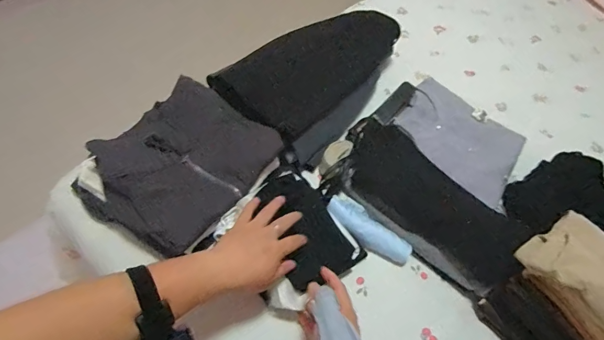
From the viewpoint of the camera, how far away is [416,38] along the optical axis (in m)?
1.003

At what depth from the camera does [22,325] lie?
33.7 cm

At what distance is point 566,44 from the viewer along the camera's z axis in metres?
1.073

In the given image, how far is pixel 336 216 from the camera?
63.2 centimetres

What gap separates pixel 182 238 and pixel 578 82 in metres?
1.055

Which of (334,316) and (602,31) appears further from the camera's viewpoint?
(602,31)

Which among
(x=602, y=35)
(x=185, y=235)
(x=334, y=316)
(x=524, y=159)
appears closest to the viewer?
(x=334, y=316)

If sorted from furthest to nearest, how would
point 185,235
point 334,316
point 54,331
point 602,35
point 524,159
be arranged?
point 602,35
point 524,159
point 185,235
point 334,316
point 54,331

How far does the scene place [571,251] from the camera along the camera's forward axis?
52.3 cm

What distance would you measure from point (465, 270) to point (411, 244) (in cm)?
9.5

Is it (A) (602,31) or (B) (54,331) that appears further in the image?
(A) (602,31)

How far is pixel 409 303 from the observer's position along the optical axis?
0.641m

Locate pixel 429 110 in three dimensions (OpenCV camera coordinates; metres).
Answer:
(0.273, -0.127, 0.824)

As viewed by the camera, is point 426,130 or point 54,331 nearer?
point 54,331

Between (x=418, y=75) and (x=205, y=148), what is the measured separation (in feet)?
1.831

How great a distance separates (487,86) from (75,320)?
95.7cm

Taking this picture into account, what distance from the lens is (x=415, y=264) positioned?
0.660m

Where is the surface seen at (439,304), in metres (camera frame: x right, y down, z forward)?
(0.229, 0.223, 0.637)

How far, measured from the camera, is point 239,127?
2.107 feet

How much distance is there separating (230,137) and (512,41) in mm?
855

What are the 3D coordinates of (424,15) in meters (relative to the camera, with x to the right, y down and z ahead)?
(0.334, -0.422, 1.052)

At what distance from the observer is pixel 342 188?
68.5 cm

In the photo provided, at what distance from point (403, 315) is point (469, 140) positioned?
387mm
